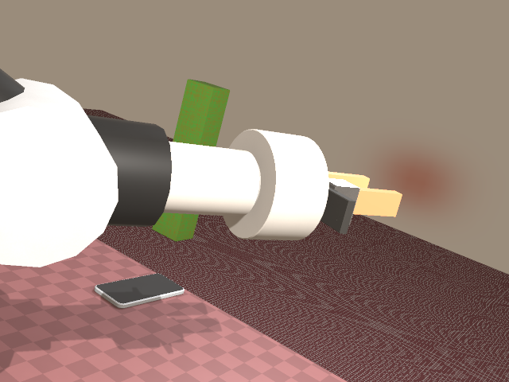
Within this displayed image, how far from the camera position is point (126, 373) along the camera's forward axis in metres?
0.727

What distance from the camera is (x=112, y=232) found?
3223mm

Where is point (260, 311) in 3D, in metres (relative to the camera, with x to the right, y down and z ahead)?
(0.028, 0.559, 2.751)

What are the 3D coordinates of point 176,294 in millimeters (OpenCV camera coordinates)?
(-128, 169, 972)

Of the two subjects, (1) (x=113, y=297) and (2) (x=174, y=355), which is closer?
(2) (x=174, y=355)

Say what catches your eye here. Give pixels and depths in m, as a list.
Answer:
- phone (138,290): 0.940 m

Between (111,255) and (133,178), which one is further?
(111,255)

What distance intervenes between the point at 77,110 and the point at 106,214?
0.062 meters

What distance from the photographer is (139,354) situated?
77.7 centimetres

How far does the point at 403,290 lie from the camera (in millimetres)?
3587

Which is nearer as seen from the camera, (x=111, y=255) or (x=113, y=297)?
(x=113, y=297)

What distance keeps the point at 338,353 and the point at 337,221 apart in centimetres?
229.5

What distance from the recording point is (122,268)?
3.356ft

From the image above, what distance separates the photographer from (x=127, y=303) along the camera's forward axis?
88.9cm

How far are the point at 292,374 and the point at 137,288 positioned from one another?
0.284 meters

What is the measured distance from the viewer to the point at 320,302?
9.996 feet

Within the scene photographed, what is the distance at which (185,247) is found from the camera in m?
3.308

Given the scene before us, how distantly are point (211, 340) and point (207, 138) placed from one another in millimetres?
2453
